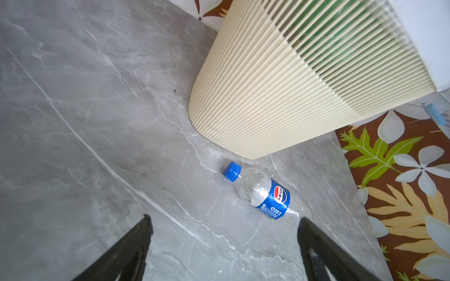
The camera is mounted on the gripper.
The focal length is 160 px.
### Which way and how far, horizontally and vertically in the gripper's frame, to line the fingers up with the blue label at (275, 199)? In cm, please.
Move the gripper 8.6 centimetres right and 11.2 centimetres down.

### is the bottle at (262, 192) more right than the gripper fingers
Yes

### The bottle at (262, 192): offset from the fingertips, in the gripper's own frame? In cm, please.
The TCP reaches the bottle at (262, 192) after a tool-frame translation of 6.5 centimetres right, 10.0 centimetres down and 13.1 centimetres forward.

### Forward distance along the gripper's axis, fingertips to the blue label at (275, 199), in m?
The blue label at (275, 199) is 0.127 metres ahead.

